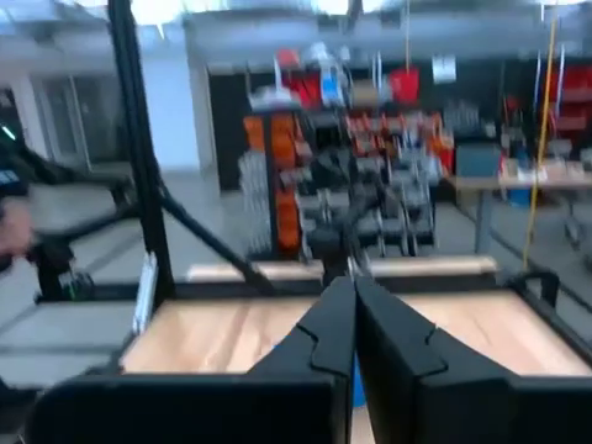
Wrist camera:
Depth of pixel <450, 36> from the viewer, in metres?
3.85
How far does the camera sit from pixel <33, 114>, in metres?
4.40
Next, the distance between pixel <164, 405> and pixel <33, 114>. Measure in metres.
5.32
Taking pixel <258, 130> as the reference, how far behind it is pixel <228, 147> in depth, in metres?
1.18
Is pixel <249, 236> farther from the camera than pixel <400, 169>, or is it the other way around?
pixel <249, 236>
